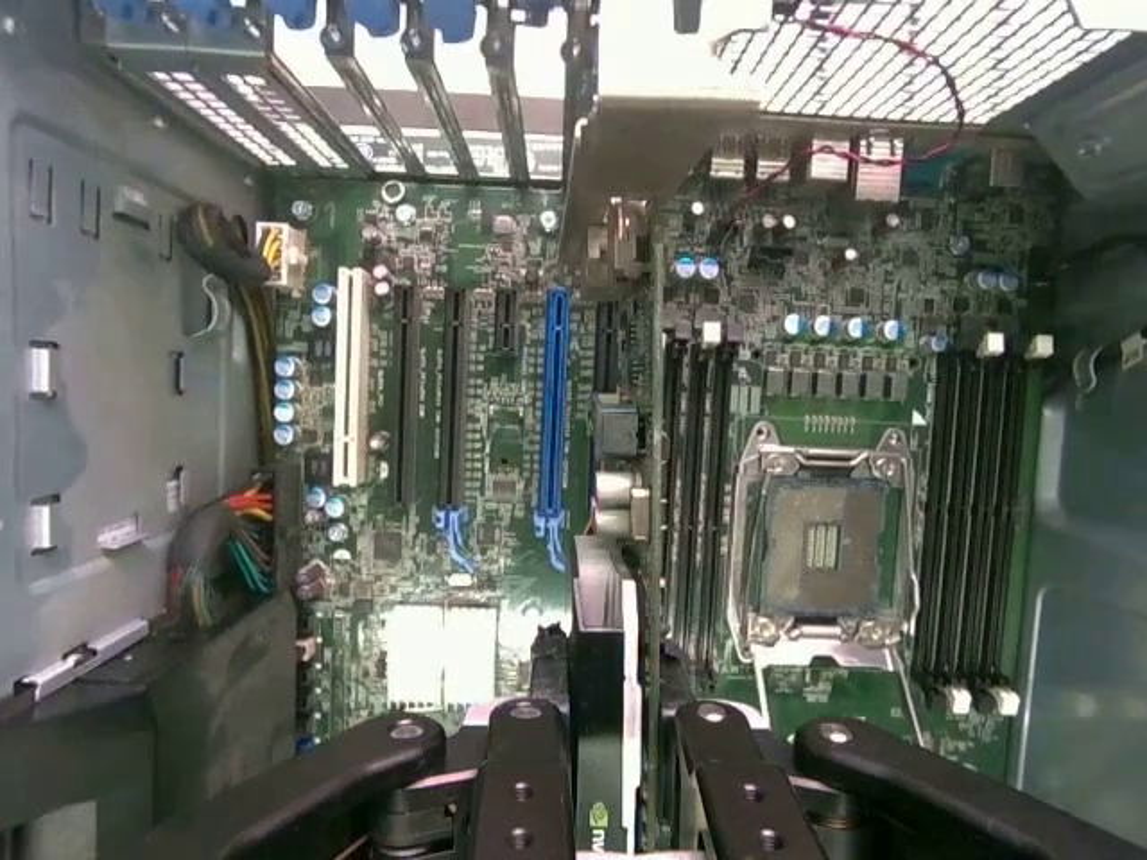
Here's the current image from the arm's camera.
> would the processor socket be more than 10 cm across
nope
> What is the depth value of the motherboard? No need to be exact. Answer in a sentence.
By my estimate, the motherboard is 29 cm from the camera.
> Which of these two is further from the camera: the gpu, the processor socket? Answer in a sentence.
Between the gpu and the processor socket, the greater distance from the camera belongs to the processor socket.
